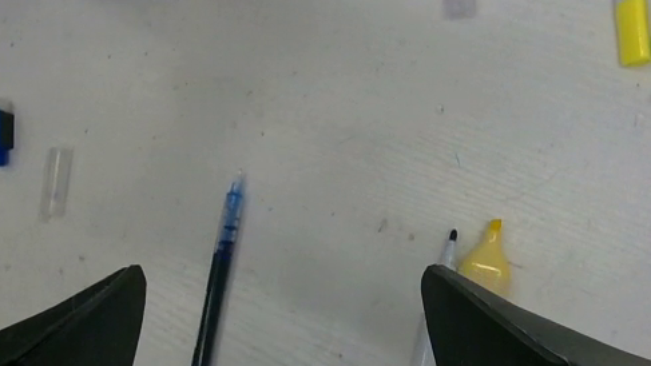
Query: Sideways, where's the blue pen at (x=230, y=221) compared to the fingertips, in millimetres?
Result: 29 to the left
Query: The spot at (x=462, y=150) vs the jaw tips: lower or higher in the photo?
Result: Higher
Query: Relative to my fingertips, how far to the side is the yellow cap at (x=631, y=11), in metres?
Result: 0.162 to the right
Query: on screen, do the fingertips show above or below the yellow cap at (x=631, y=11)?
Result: Below
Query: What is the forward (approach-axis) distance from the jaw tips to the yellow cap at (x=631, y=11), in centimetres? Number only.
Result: 13.8
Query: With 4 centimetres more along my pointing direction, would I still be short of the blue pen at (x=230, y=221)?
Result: Yep
